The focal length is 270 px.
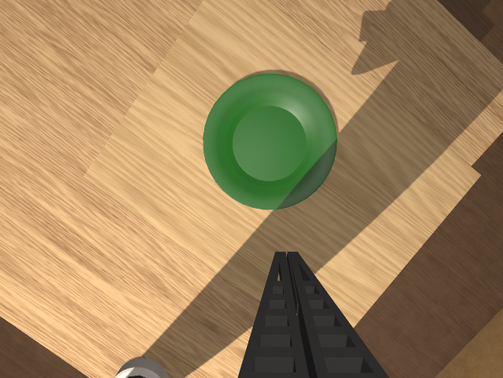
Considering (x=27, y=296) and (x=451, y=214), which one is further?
(x=451, y=214)

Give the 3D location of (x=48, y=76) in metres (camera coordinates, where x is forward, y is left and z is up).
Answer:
(0.389, 0.297, 0.164)

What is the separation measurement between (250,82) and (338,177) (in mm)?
193

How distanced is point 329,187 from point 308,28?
235 mm

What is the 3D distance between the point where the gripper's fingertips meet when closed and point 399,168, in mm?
352

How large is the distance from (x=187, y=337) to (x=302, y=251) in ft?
0.779

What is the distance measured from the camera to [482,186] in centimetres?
118.7

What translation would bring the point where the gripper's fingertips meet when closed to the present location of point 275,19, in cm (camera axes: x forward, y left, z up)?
(24.5, -1.6, 27.8)

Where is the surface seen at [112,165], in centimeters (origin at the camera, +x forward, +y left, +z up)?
(40.3, 21.0, 3.5)

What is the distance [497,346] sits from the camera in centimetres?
116.9

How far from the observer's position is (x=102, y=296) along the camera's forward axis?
43.0 cm

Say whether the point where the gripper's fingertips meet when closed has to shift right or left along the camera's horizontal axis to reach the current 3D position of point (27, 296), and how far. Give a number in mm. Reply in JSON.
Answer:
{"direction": "left", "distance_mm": 378}

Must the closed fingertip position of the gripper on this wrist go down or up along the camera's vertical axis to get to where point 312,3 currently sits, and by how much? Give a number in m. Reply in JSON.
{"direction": "up", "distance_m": 0.301}

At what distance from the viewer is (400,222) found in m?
0.422

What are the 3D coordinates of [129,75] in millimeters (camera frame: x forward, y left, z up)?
(391, 179, 166)

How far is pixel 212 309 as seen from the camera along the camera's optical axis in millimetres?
436

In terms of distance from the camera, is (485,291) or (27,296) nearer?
(27,296)

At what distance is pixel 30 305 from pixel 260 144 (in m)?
0.450

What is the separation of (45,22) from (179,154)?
0.263 metres

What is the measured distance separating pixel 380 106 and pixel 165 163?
1.098ft

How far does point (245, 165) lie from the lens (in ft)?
1.322

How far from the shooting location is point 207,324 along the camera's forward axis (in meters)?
0.438

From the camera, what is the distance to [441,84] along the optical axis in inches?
15.74

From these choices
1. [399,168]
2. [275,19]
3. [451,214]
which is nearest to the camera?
[275,19]

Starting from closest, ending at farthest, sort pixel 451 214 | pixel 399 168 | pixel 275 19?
pixel 275 19 < pixel 399 168 < pixel 451 214

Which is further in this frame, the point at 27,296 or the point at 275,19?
the point at 27,296

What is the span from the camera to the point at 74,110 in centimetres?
39.5
